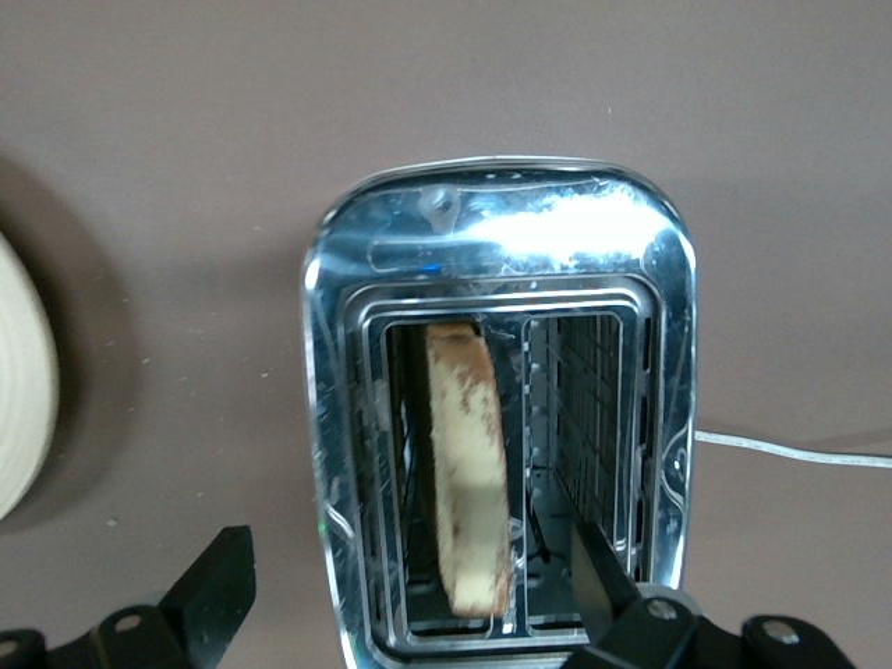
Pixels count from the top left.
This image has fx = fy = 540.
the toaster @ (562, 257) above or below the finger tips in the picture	above
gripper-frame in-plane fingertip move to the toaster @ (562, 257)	right by 0.05 m, up by 0.08 m
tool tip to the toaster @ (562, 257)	0.11 m
